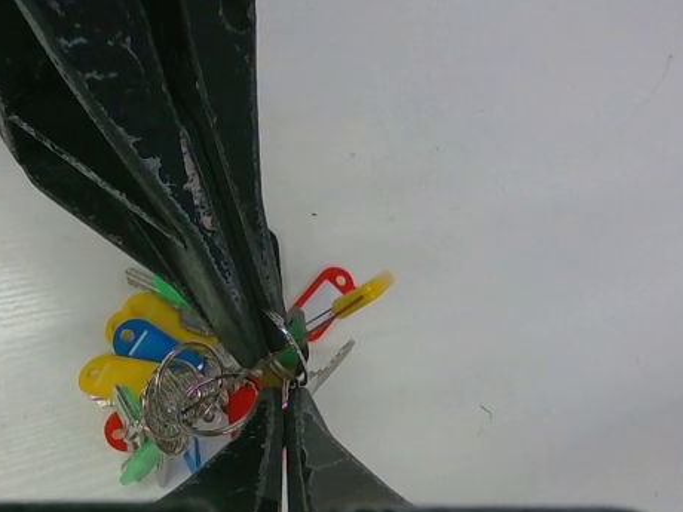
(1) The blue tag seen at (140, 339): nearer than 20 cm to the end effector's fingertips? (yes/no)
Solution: Yes.
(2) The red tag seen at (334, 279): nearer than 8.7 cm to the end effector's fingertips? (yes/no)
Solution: No.
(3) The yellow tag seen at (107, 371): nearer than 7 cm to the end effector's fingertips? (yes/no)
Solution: No.
